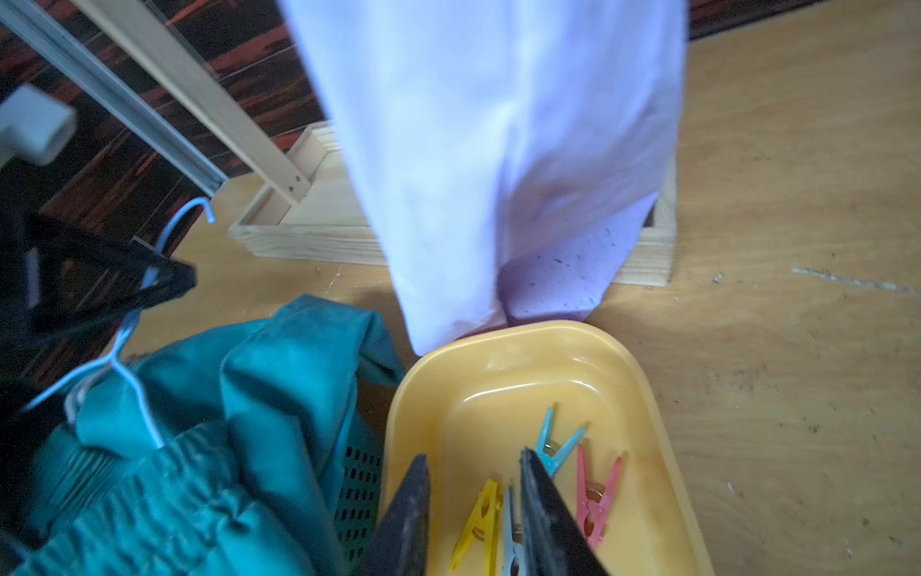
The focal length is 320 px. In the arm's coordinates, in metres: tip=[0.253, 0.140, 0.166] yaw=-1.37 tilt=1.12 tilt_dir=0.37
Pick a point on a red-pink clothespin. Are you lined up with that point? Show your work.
Red-pink clothespin: at (593, 509)
Spot straight below the gripper: (549, 508)
Offset right in the picture ~ 0.028 m
Offset up in the picture ~ -0.002 m
Picture right, in the arm's axes = (cos(yaw), sin(yaw)) = (cos(-1.37), sin(-1.37)) = (0.199, -0.980)
Picture up, in the arm's axes = (-sin(yaw), cos(yaw)) = (0.980, 0.199)
Move = offset right * picture right + offset up * picture up = 0.028 * (0.199, -0.980) + (-0.002) * (0.980, 0.199) = (0.004, -0.028) m
Target = tip + move = (0.253, 0.140) + (0.004, -0.028) = (0.257, 0.112) m
Distance to move = sqrt(0.004**2 + (-0.028)**2) = 0.028 m
Lined up (within 0.02 m)? 0.028 >= 0.02, so no
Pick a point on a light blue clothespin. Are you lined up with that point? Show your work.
Light blue clothespin: at (554, 461)
Spot straight below the gripper: (549, 508)
Offset right in the picture ~ 0.009 m
Offset up in the picture ~ 0.025 m
Picture right, in the arm's axes = (cos(yaw), sin(yaw)) = (cos(-1.37), sin(-1.37)) = (0.199, -0.980)
Picture up, in the arm's axes = (-sin(yaw), cos(yaw)) = (0.980, 0.199)
Move = offset right * picture right + offset up * picture up = 0.009 * (0.199, -0.980) + 0.025 * (0.980, 0.199) = (0.026, -0.004) m
Target = tip + move = (0.253, 0.140) + (0.026, -0.004) = (0.279, 0.136) m
Distance to move = sqrt(0.026**2 + (-0.004)**2) = 0.026 m
Lined up (within 0.02 m)? 0.026 >= 0.02, so no
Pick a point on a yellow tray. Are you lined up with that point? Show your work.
Yellow tray: at (478, 392)
Spot straight below the gripper: (549, 508)
Offset right in the picture ~ -0.046 m
Offset up in the picture ~ 0.075 m
Picture right, in the arm's axes = (cos(yaw), sin(yaw)) = (cos(-1.37), sin(-1.37)) = (0.199, -0.980)
Picture up, in the arm's axes = (-sin(yaw), cos(yaw)) = (0.980, 0.199)
Move = offset right * picture right + offset up * picture up = -0.046 * (0.199, -0.980) + 0.075 * (0.980, 0.199) = (0.064, 0.060) m
Target = tip + move = (0.253, 0.140) + (0.064, 0.060) = (0.317, 0.200) m
Distance to move = sqrt(0.064**2 + 0.060**2) = 0.088 m
Lined up (within 0.02 m)? 0.088 >= 0.02, so no
